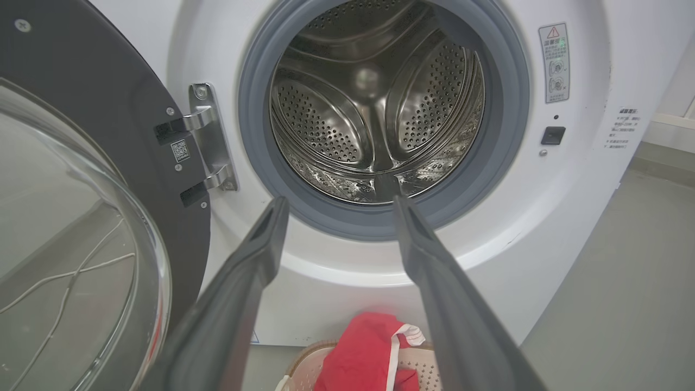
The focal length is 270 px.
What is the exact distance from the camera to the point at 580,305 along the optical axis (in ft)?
2.098

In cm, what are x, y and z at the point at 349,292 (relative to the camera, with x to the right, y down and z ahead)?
(0.4, 17.4, 44.9)

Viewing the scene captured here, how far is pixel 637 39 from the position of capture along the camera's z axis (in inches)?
9.46

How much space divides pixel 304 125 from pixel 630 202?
4.143ft

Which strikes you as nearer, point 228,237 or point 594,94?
point 594,94

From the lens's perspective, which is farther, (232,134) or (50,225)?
(232,134)

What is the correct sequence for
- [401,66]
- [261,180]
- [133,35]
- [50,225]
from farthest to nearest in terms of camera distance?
[401,66], [261,180], [133,35], [50,225]

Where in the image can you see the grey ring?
(505, 163)

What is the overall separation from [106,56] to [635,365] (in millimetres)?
974

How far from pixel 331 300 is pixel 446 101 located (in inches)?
21.49

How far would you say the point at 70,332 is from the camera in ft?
0.732

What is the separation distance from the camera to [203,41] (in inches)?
11.05

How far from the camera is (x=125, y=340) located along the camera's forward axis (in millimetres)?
234

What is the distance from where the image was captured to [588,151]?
11.96 inches

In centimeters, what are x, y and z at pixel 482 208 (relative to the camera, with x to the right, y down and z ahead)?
(19.2, 2.7, 37.6)

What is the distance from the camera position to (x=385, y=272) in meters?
0.444

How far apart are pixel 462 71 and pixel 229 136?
574 millimetres

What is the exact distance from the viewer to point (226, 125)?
1.083 ft
